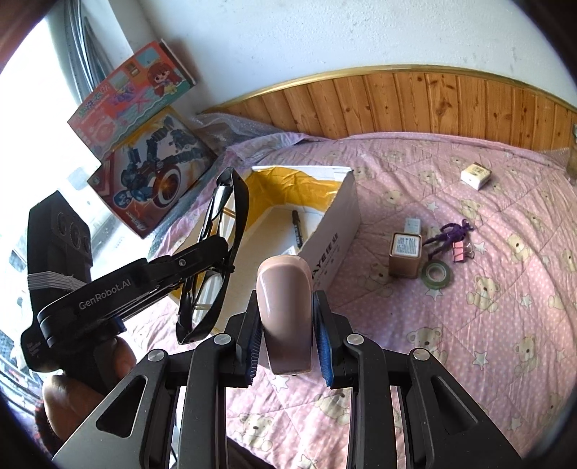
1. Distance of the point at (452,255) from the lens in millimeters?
286
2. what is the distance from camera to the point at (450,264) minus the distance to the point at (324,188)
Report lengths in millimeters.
-117
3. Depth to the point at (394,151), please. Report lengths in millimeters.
525
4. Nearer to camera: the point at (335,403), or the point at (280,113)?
point at (335,403)
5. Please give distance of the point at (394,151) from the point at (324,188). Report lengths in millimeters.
302
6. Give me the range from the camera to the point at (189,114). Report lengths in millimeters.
748
